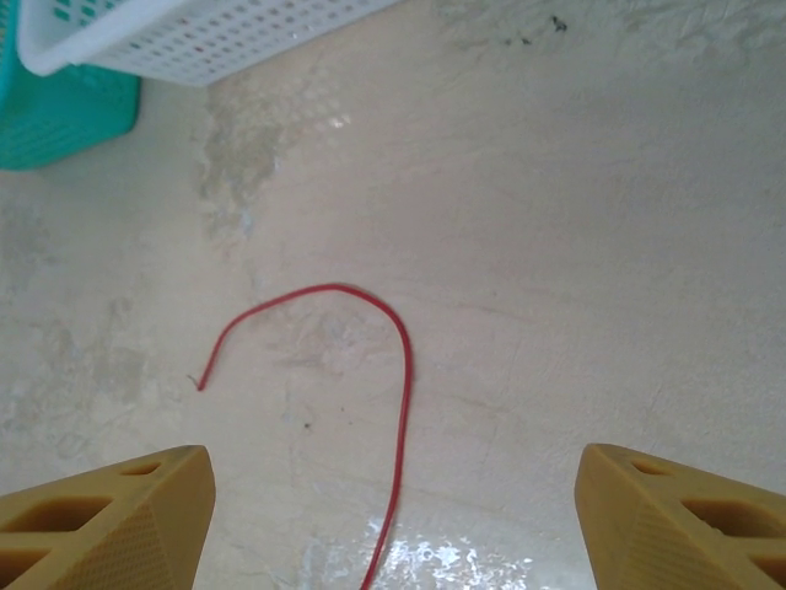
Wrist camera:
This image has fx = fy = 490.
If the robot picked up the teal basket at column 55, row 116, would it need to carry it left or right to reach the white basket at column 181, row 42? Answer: Right
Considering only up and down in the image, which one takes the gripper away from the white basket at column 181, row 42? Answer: Down
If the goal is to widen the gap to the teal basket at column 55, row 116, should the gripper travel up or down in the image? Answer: Down
